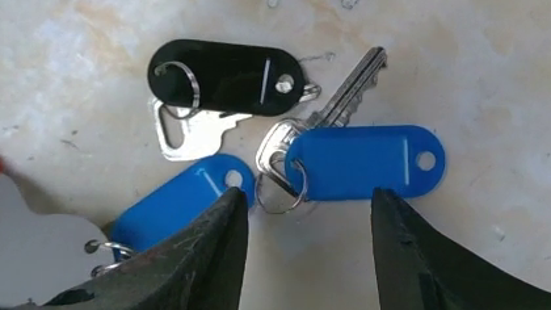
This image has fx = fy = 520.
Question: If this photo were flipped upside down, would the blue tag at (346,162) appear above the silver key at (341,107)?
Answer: yes

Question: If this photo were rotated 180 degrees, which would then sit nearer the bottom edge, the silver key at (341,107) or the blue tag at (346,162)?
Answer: the silver key

